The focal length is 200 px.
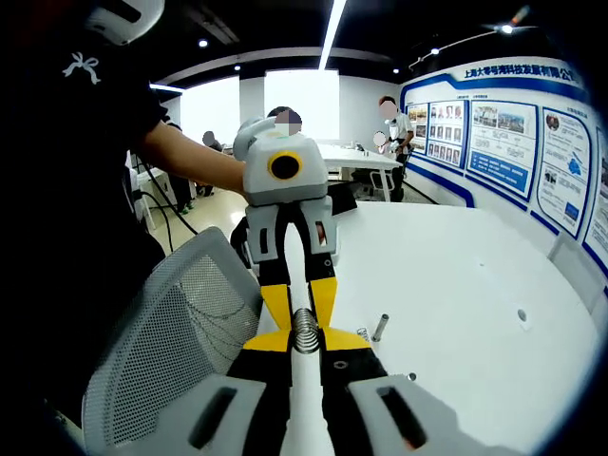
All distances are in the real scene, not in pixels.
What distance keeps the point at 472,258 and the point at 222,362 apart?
2.179 ft

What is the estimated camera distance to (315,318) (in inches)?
5.43

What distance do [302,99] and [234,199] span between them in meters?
2.71

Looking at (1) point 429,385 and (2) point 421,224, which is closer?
(1) point 429,385

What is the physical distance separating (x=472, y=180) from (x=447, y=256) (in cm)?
250.5

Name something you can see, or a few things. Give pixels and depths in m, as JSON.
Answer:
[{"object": "pin", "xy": [379, 327], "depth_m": 0.261}, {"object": "spring", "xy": [304, 331], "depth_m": 0.115}]

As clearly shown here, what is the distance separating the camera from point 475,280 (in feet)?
1.20

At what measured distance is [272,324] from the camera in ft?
1.01

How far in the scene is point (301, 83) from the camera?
3.56 meters

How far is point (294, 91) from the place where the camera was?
367.1 cm

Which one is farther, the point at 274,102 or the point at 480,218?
the point at 274,102

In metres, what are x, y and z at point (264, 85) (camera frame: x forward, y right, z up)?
(3.579, -0.982, 3.446)

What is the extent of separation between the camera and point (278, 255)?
0.16 m

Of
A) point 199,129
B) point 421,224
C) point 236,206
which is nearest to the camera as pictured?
point 421,224

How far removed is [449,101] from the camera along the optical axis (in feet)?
6.50

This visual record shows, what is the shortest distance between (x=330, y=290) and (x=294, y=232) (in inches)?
18.01

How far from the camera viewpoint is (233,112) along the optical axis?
3888mm

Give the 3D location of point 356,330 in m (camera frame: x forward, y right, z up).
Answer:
(0.298, 0.081, -0.156)
